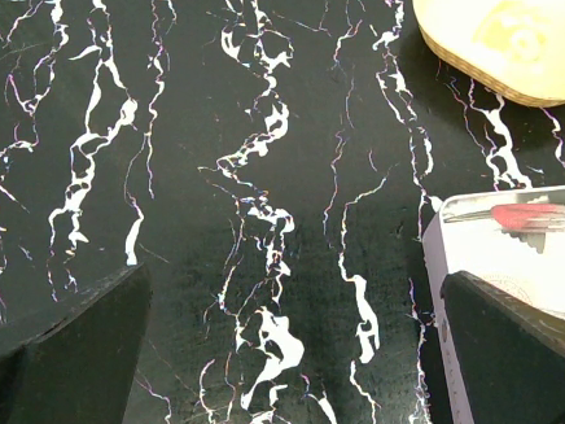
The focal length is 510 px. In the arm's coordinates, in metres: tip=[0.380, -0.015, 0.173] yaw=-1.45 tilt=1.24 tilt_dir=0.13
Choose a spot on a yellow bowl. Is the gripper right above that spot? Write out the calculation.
Yellow bowl: pixel (530, 3)
Where the gripper would land: (310, 352)
Offset right in the image ≈ 0.161 m
Offset up in the image ≈ 0.250 m
Image right, in the arm's axes = (cos(yaw), sin(yaw)) = (cos(-1.45), sin(-1.45)) = (0.121, -0.993)
Image up, in the arm's axes = (-sin(yaw), cos(yaw)) = (0.993, 0.121)
Move = offset right · image right + offset up · image up = 0.161 · (0.121, -0.993) + 0.250 · (0.993, 0.121) = (0.268, -0.130) m
New position = tip + move = (0.380, -0.015) + (0.268, -0.130) = (0.648, -0.145) m
Length of the move = √(0.268² + (-0.130)²) = 0.298 m
Lined up (within 0.02 m)? 0.298 ≥ 0.02, so no
